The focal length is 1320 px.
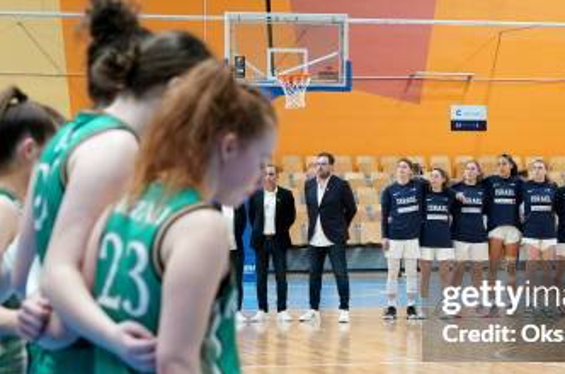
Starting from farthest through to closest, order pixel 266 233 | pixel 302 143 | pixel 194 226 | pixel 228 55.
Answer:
pixel 302 143
pixel 228 55
pixel 266 233
pixel 194 226

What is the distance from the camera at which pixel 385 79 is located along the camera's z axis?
869 inches

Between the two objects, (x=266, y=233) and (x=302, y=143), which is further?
(x=302, y=143)

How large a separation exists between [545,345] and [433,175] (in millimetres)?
3049

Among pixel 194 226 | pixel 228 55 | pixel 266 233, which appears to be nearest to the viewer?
pixel 194 226

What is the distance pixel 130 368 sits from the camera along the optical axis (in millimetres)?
2527

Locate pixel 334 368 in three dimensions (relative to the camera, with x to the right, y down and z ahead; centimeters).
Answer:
(47, 163, 1185)

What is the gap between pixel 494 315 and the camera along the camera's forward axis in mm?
15662

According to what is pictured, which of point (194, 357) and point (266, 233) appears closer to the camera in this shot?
point (194, 357)

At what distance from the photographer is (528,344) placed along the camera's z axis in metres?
13.9

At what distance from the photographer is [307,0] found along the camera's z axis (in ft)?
72.1

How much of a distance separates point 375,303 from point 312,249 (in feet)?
7.65

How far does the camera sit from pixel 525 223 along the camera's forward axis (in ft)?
55.6

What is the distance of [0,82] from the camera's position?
20.6 m

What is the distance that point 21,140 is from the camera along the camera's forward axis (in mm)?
3480

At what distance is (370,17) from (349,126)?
1856 mm

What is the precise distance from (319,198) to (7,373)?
12.6m

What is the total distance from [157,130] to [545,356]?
10.9m

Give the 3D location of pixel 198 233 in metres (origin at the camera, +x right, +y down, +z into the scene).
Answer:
(-0.15, 0.08, 2.40)

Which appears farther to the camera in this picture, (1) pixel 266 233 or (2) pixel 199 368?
(1) pixel 266 233

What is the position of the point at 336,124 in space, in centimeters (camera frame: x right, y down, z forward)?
(90, -104, 2207)

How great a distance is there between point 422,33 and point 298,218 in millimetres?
3988

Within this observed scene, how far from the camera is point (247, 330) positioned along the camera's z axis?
582 inches
